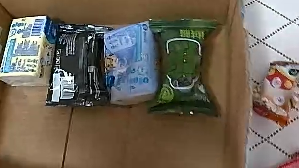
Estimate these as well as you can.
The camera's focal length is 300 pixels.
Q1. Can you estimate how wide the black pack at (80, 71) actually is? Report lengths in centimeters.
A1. 7.2 cm

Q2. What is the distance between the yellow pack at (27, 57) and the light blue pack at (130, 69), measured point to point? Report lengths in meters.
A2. 0.135 m

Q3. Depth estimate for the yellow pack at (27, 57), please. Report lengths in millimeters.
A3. 372 mm

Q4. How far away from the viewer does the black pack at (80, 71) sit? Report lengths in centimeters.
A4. 38.7 cm

